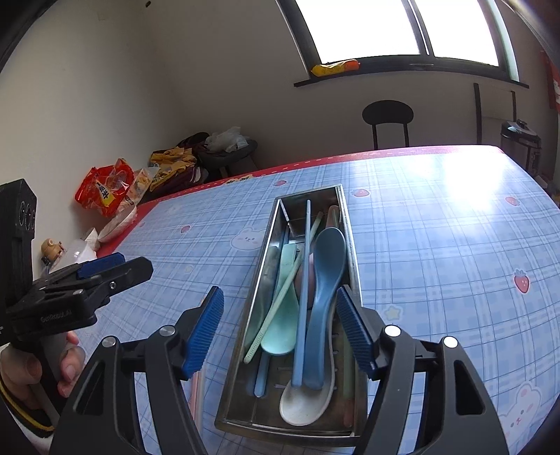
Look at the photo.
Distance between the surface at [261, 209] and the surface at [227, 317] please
21.4 cm.
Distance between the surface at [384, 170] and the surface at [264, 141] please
99.3 cm.
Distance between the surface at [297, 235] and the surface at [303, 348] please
16.9 cm.
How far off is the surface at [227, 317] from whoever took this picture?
22.2 cm.
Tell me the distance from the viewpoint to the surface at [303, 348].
14.7 cm.
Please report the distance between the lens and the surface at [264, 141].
120.4 cm.
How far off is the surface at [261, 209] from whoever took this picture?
38.5 cm.
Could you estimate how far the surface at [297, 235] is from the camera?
29.3 cm.
